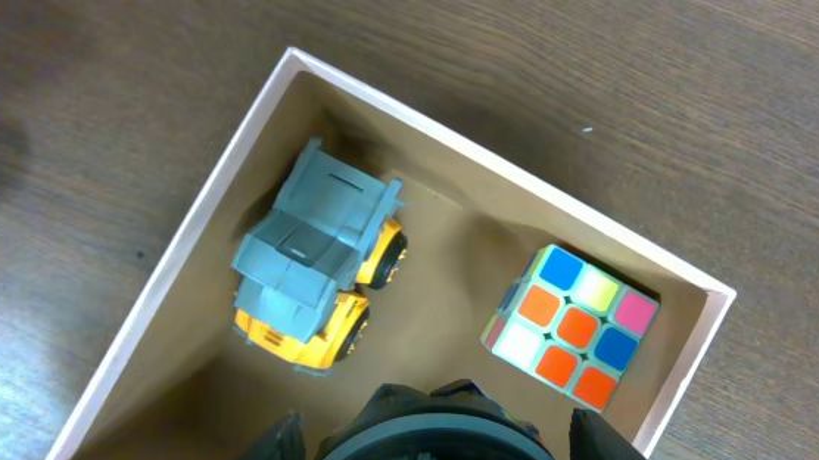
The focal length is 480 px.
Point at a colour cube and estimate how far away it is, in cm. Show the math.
Pixel: (569, 325)
Edges: (539, 378), (600, 270)
Size in the image = sqrt((600 - 539)^2 + (378 - 270)^2) = 124 px
Real size: about 5.4 cm
Depth = focal length * real size / size in the image = 480 * 5.4 / 124 = 20.9 cm
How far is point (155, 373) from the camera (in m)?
0.21
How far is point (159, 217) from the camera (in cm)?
28.2
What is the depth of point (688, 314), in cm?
17.9
